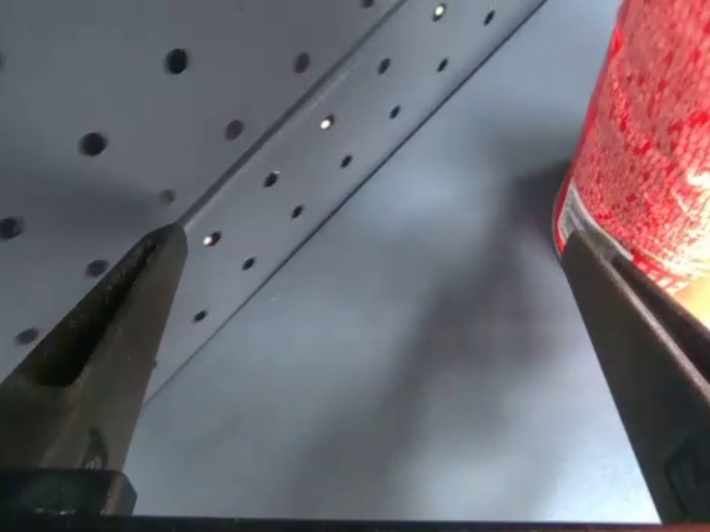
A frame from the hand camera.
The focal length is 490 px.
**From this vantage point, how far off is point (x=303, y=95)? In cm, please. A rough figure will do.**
About 14 centimetres

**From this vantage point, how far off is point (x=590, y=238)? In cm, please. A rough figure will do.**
About 12 centimetres

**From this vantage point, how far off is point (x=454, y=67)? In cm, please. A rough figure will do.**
About 18 centimetres

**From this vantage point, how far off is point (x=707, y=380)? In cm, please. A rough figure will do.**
About 9 centimetres

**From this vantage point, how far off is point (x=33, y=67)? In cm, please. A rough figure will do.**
About 9 centimetres

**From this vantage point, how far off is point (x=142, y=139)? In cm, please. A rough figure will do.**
About 11 centimetres

